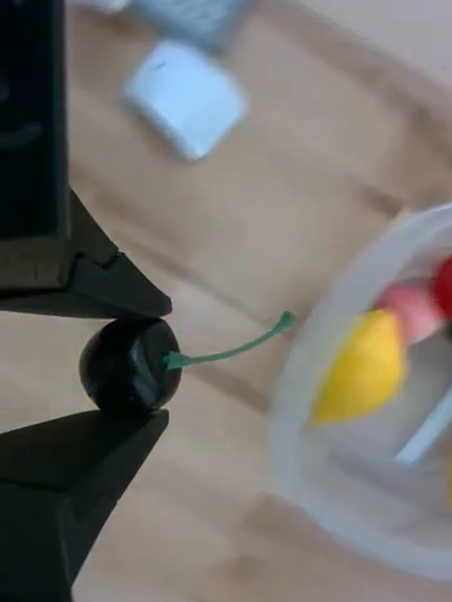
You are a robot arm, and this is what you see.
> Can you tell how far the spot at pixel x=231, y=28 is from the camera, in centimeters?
approximately 23.7 cm
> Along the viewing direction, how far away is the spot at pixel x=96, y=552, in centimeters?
approximately 29.5 cm
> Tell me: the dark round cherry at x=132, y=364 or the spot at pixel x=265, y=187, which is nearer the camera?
the dark round cherry at x=132, y=364
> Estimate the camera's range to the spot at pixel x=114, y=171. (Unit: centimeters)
approximately 24.1 cm
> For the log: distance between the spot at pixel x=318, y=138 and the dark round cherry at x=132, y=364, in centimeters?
approximately 21.9 cm
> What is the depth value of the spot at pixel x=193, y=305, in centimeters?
approximately 26.9 cm
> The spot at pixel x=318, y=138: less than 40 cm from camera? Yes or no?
yes
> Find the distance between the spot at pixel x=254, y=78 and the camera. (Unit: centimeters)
approximately 24.6 cm
